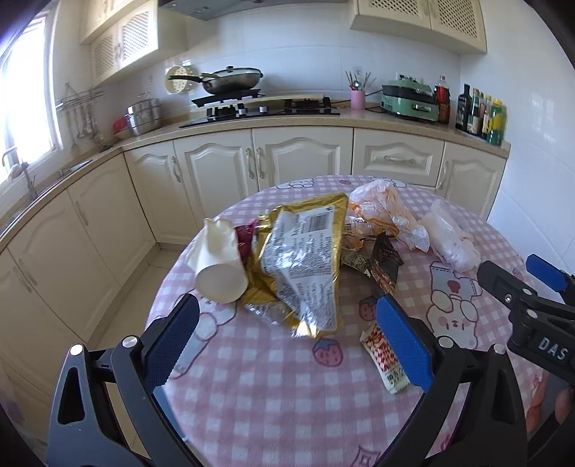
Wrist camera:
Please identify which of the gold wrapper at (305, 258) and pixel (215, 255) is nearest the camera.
the gold wrapper at (305, 258)
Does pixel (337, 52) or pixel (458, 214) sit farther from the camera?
pixel (337, 52)
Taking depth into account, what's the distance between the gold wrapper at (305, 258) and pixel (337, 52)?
1.361 m
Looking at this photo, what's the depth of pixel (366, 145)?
0.781 m
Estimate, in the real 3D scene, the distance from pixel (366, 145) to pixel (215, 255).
0.778 m
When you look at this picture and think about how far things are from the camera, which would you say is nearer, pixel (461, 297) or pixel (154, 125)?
pixel (461, 297)
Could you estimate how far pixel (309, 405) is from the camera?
0.139 m
